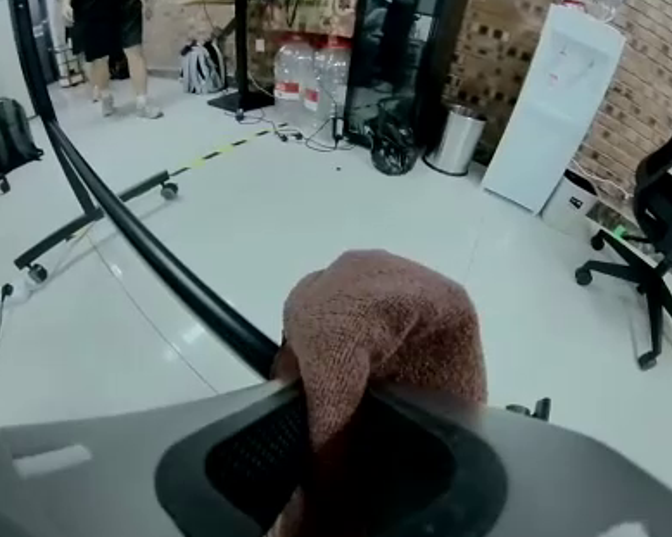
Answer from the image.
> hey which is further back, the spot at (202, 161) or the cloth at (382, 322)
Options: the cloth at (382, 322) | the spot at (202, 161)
the spot at (202, 161)
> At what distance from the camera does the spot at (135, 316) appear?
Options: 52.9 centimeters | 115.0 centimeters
52.9 centimeters
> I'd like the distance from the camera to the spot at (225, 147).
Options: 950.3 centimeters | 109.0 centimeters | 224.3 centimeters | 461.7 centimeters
109.0 centimeters
